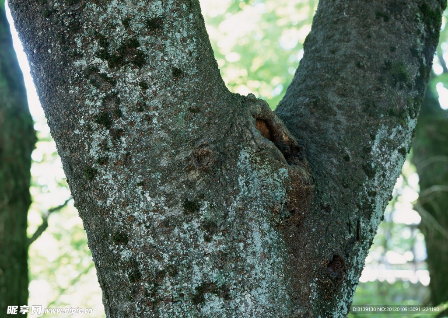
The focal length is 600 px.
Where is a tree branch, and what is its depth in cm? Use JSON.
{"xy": [45, 221], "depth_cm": 264.0}
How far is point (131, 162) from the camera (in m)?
1.41
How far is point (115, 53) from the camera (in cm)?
144.3
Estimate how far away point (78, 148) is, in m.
1.43
